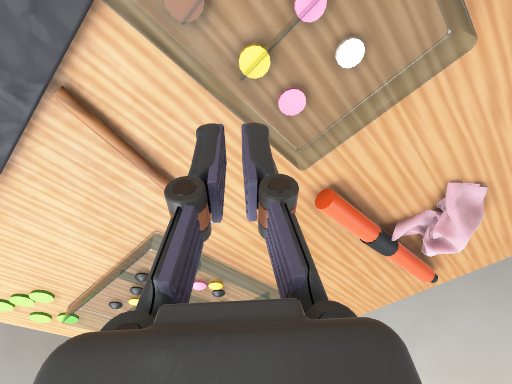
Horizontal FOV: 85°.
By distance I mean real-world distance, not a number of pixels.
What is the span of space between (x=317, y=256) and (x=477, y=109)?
0.430 metres

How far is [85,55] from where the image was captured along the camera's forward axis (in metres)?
0.348

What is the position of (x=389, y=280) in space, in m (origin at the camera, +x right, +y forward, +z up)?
(0.381, 0.798, -0.253)

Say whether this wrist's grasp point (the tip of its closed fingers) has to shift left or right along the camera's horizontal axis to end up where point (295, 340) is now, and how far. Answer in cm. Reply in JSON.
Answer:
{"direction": "right", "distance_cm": 1.8}

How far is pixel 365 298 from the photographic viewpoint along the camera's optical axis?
867mm

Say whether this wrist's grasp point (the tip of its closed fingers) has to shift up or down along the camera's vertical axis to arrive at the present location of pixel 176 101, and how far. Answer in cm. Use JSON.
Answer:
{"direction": "up", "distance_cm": 11.3}

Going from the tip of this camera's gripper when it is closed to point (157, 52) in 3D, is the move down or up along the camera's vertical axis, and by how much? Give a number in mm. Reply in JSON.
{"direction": "up", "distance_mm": 160}

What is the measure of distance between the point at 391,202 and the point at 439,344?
943 mm

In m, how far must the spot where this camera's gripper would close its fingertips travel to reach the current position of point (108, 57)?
0.318

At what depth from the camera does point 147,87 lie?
38.0cm

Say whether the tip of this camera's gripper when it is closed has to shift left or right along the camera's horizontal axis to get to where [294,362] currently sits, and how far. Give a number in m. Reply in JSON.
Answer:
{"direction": "right", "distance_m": 0.018}

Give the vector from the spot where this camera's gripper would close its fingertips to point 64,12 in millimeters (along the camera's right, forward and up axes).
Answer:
(-197, 168, 180)

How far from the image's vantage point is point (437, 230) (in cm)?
58.4

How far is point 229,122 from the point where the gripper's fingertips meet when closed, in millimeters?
304

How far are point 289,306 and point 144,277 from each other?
70.4 cm

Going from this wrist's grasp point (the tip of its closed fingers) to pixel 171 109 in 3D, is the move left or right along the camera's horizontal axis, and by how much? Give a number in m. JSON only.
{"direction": "left", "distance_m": 0.111}

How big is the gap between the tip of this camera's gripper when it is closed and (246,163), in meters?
0.022

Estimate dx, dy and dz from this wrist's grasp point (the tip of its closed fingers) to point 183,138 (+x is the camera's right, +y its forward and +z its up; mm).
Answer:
(-103, 303, 69)

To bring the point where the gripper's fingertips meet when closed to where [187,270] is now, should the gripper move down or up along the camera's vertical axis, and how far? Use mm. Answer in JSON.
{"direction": "down", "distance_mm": 40}

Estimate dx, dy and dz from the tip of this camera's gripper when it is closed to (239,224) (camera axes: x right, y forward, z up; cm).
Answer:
(-2.4, 45.3, -8.4)
